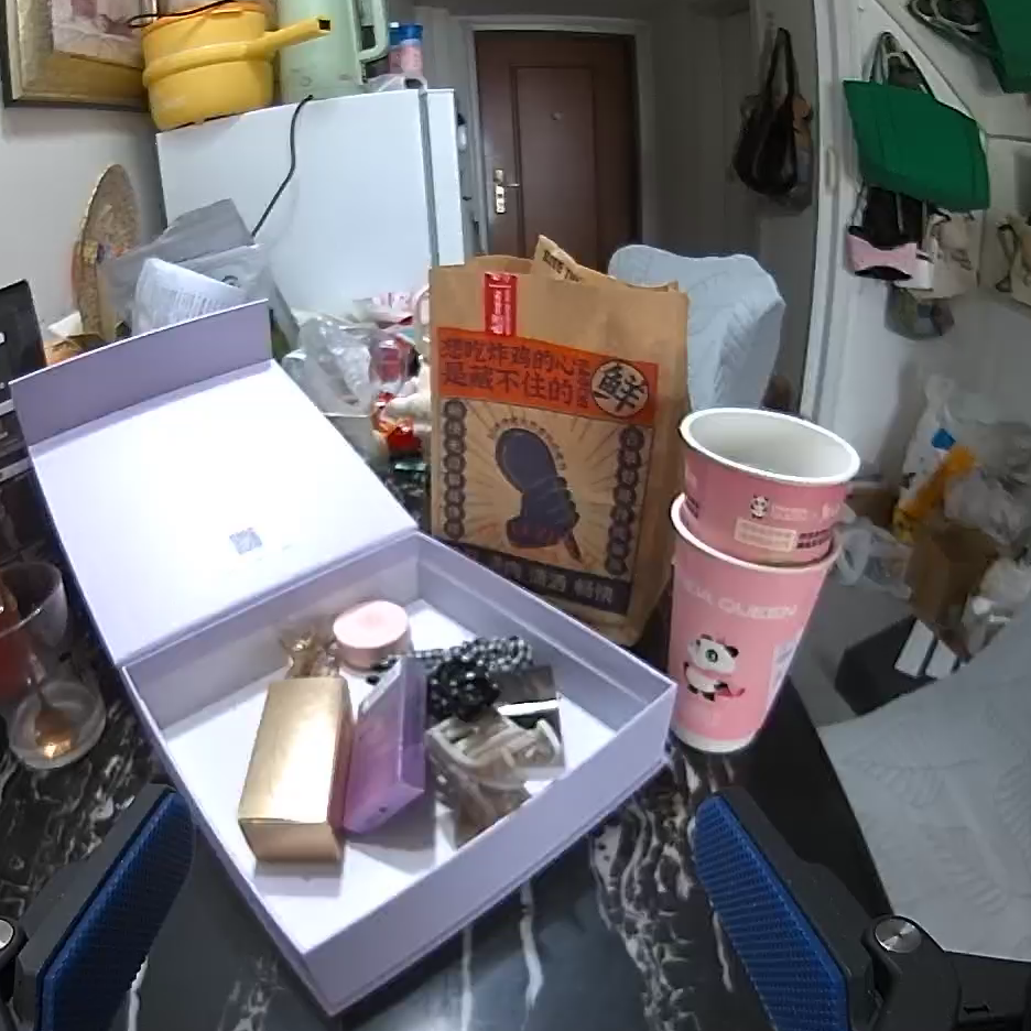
From this view, does the gold carton seen at (290, 809) appear narrower than 6.5 cm?
Yes.
To get the gold carton seen at (290, 809) onto the gift box seen at (210, 506), is the required image direction down or up?
Up.
Would the gold carton seen at (290, 809) have to shift to the right or to the left to be centred horizontally in the shot?
Right.
Moving the gift box seen at (210, 506) so it sits at the gold carton seen at (290, 809): farther from the camera, or closer to the camera?
Closer.
